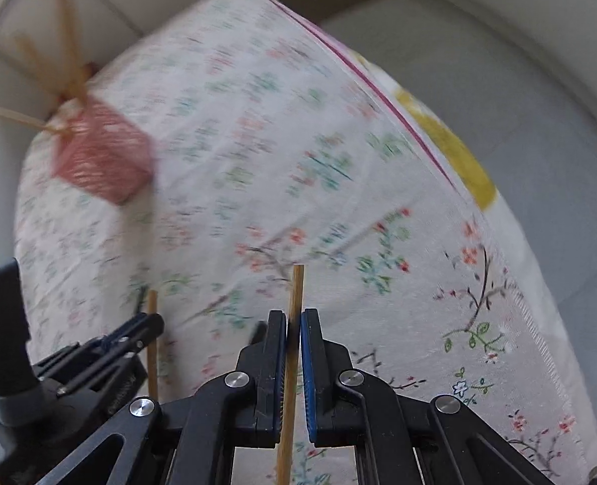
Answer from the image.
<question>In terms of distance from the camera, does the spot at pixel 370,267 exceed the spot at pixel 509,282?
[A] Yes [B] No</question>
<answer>A</answer>
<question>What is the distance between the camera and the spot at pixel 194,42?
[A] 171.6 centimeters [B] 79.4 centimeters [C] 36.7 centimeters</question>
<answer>C</answer>
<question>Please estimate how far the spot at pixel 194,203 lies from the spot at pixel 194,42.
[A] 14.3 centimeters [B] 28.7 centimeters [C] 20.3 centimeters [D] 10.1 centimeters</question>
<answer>B</answer>
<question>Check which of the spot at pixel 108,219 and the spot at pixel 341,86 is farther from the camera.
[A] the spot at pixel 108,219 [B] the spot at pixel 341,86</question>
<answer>A</answer>
